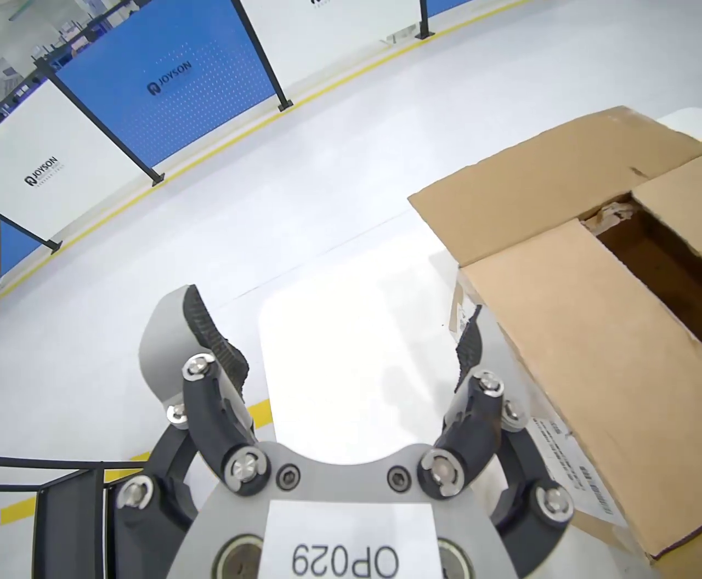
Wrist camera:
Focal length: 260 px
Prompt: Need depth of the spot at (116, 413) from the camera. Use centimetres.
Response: 128.2

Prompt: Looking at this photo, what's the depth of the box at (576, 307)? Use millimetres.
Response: 196

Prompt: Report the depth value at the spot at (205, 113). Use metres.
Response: 2.160

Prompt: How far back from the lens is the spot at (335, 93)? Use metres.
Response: 2.171

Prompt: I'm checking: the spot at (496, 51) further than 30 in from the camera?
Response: yes

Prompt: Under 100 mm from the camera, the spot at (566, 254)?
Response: no

